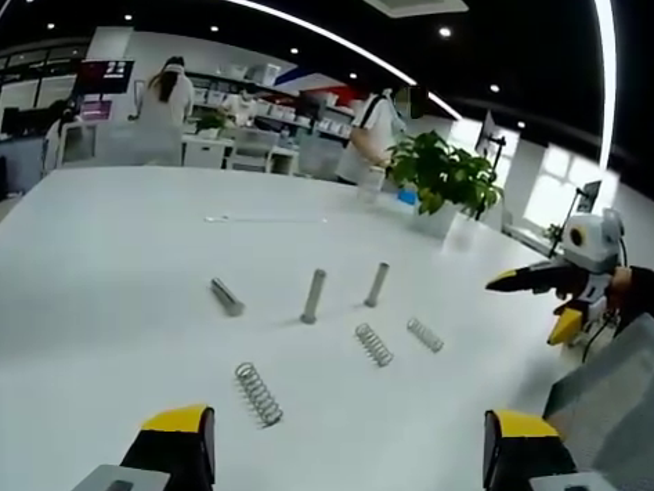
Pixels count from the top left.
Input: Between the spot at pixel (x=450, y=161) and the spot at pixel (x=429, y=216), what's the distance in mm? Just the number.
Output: 189
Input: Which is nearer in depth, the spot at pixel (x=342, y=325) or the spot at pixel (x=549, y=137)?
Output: spot at pixel (x=342, y=325)
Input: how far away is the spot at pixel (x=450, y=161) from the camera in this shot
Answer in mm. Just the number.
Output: 816
